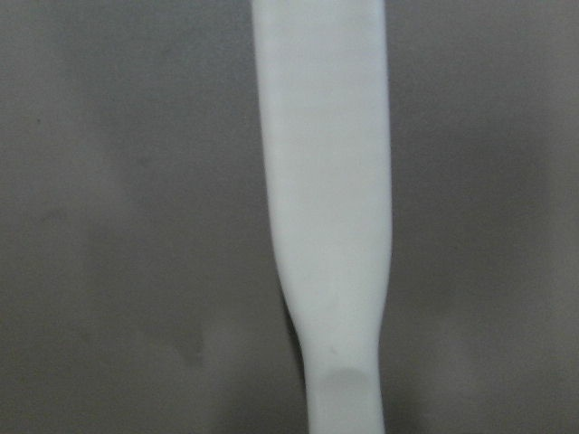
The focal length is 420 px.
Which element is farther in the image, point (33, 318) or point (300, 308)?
point (33, 318)

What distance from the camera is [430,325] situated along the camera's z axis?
0.194 meters

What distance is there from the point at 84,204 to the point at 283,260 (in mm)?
94

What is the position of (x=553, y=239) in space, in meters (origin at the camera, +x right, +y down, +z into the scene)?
(0.119, 0.011, 0.189)

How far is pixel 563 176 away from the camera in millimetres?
186

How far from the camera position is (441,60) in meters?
0.180

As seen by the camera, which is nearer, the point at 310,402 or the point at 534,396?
the point at 310,402

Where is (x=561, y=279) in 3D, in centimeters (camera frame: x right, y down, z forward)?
(12.4, 3.0, 19.2)

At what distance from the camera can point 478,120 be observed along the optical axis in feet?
0.602

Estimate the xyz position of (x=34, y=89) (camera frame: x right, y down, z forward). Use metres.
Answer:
(-0.111, -0.055, 0.182)

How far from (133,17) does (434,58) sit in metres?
0.130

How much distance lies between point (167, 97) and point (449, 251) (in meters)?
0.143

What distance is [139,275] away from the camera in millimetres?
191

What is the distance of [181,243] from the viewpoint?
18.9cm

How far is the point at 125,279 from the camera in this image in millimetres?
191

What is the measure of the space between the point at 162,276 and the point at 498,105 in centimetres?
16.8

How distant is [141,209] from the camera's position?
0.188 meters

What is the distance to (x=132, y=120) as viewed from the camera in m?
0.183

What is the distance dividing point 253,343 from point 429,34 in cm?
15.8

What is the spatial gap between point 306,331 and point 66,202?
120 millimetres
